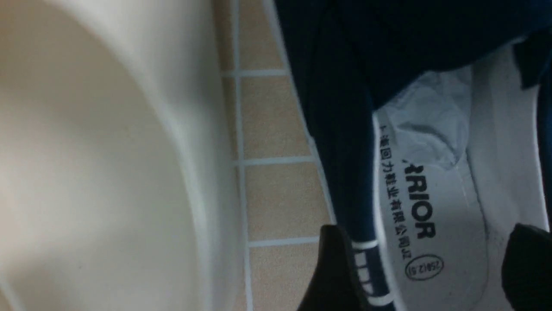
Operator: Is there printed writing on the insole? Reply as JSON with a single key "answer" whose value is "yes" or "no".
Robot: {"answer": "yes"}
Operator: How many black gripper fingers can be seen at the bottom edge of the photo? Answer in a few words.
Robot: Two fingers
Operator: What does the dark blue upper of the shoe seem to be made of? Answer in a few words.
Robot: Fabric, likely canvas
Operator: which one closer to camera, the spot at [105, 188] or the spot at [285, 232]?
Robot: the spot at [105, 188]
Operator: Is the distance from the camera to the spot at [327, 230] greater than the distance to the spot at [267, 172]?
Robot: no
Operator: Quick one: depth of the spot at [251, 117]? A rough figure will do.
Robot: roughly 0.18 m
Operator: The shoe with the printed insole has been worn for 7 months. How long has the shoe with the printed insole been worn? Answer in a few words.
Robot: 7 months
